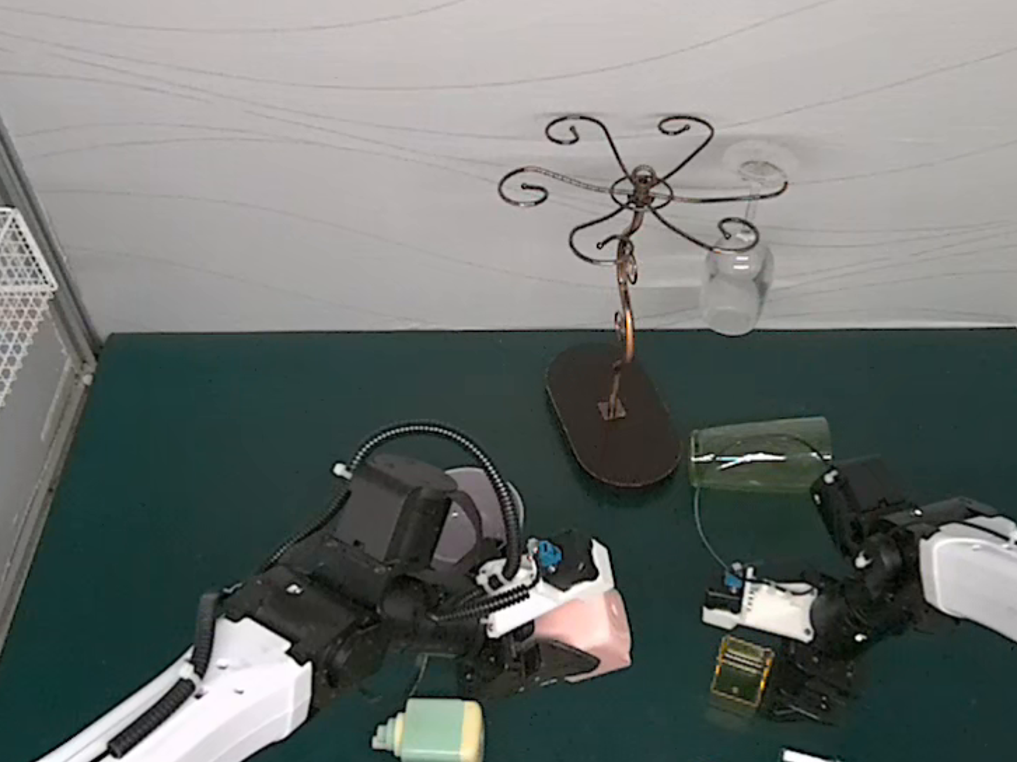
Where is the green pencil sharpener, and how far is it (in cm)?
(439, 741), 84.0 cm
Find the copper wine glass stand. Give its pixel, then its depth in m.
(612, 402), 1.142 m
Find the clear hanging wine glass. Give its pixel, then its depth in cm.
(737, 275), 100.6 cm
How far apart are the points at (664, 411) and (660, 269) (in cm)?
21.6
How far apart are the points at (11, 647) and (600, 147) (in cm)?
73.4
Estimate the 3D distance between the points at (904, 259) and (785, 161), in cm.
32.1
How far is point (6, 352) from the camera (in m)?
0.758
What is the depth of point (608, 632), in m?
0.743
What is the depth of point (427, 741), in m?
0.838
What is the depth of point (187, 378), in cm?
121.3
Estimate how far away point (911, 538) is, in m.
0.693
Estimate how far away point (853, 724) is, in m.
0.839
